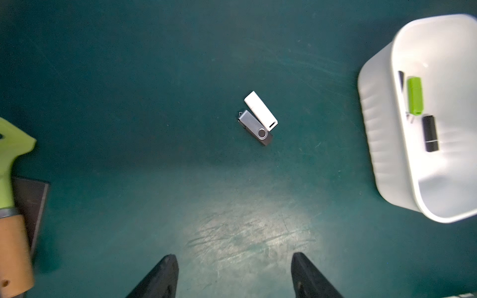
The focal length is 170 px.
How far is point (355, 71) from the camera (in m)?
0.267
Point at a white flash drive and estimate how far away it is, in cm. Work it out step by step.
Position in the image: (259, 109)
Edge pixels: (248, 95), (273, 127)
Span in pixels = √((273 − 248)² + (127 − 95)²) = 41 px
Actual span ≈ 5.7 cm
Distance = focal length × actual span / span in pixels = 170 × 5.7 / 41 = 23.6 cm
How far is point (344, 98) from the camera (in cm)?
26.4
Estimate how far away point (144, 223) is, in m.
0.222
